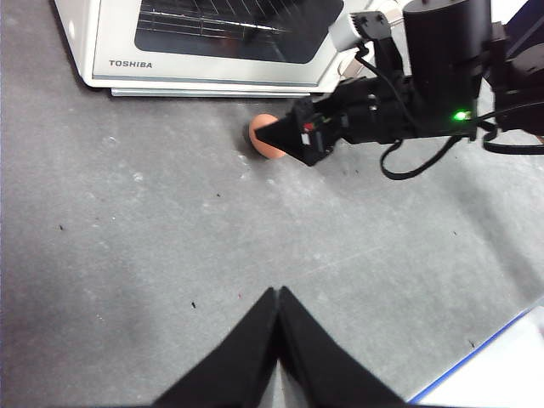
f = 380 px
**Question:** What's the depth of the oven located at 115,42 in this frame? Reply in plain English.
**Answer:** In this image, the depth of the oven located at 115,42 is roughly 35.3 cm.

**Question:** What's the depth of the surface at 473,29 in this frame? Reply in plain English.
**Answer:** In this image, the depth of the surface at 473,29 is roughly 29.3 cm.

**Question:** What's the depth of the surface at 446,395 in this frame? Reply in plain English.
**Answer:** In this image, the depth of the surface at 446,395 is roughly 38.8 cm.

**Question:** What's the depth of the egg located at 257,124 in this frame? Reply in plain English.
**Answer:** In this image, the depth of the egg located at 257,124 is roughly 45.4 cm.

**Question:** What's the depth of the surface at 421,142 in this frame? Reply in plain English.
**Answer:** In this image, the depth of the surface at 421,142 is roughly 66.1 cm.

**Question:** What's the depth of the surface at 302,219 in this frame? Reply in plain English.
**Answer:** In this image, the depth of the surface at 302,219 is roughly 44.0 cm.

